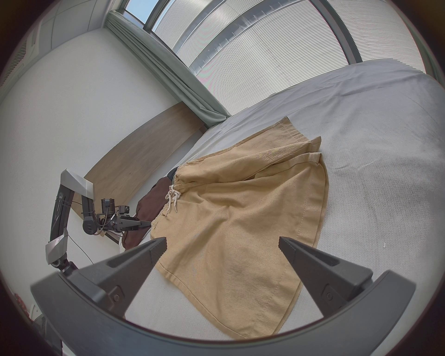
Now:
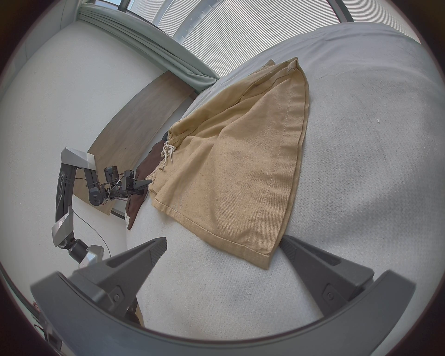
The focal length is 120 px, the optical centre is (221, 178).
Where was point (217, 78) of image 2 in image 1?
[228, 116]
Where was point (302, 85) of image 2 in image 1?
[322, 184]
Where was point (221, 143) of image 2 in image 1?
[232, 233]
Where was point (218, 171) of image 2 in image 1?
[227, 266]
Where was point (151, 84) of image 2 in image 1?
[164, 113]
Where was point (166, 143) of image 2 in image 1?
[172, 187]
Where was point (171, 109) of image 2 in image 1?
[180, 140]
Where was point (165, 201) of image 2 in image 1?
[169, 269]
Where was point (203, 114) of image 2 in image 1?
[214, 177]
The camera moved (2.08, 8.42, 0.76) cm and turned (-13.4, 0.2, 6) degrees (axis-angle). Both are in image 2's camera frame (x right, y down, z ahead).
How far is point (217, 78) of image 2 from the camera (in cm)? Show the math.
Match in image 1: (228, 116)
Lens distortion: too large to triangulate
Depth by eye ~ 100.6 cm
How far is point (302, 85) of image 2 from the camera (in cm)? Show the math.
Match in image 1: (322, 184)
Lens distortion: too large to triangulate
Depth by eye ~ 10.7 cm
